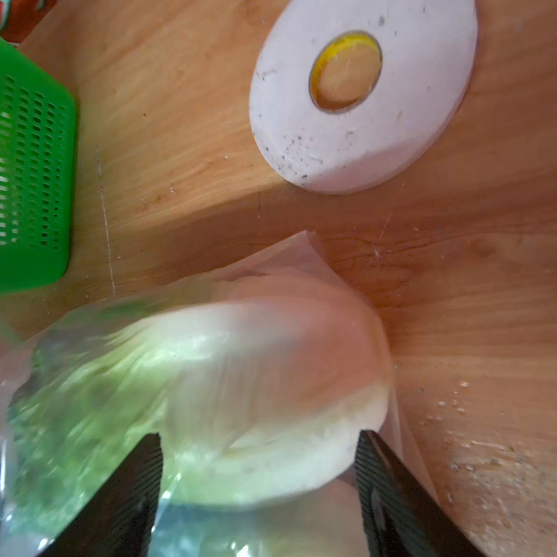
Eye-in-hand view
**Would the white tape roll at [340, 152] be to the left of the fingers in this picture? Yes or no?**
No

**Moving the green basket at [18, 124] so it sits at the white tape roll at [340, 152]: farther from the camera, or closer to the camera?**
Closer

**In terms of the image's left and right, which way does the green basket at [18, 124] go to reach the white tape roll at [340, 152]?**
Right

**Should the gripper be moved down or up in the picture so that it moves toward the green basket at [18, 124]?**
Up

